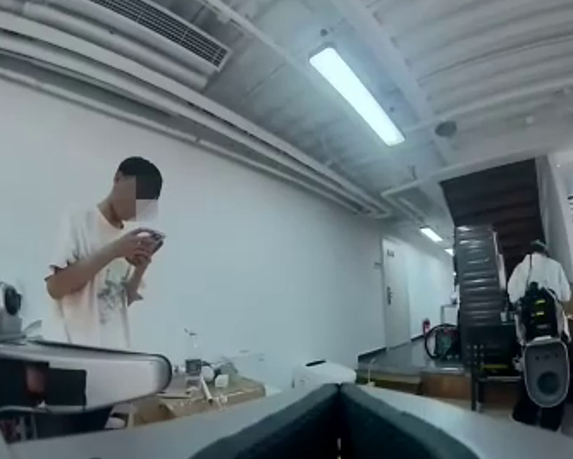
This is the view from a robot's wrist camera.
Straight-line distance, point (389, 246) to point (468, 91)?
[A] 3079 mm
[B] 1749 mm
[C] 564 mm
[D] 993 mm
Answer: A
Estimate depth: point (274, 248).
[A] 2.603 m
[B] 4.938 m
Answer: A
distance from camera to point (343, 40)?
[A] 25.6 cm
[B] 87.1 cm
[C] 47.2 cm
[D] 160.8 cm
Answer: D
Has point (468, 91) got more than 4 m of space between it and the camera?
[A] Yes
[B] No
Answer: B
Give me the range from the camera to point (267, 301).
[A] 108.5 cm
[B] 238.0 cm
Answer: B
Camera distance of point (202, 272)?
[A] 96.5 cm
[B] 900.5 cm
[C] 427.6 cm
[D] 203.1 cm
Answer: D
